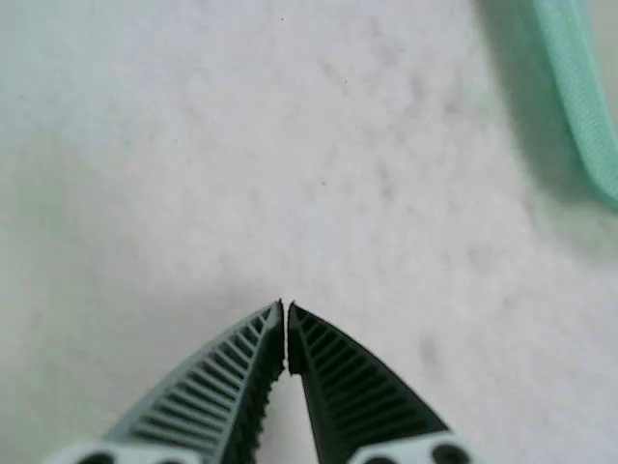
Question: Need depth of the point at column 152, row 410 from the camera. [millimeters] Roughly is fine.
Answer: Its depth is about 84 mm.

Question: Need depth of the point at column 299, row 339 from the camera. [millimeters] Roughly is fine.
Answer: Its depth is about 116 mm.

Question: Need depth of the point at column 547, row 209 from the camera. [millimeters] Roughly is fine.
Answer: Its depth is about 171 mm.

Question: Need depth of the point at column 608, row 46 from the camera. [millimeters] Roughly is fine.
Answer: Its depth is about 174 mm.

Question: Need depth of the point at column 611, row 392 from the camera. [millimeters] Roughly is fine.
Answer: Its depth is about 160 mm.

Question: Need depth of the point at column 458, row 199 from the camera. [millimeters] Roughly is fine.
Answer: Its depth is about 174 mm.

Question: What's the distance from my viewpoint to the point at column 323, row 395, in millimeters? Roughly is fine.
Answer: Depth: 95 mm.

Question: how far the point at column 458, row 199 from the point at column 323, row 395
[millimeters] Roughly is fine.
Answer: They're about 109 mm apart.

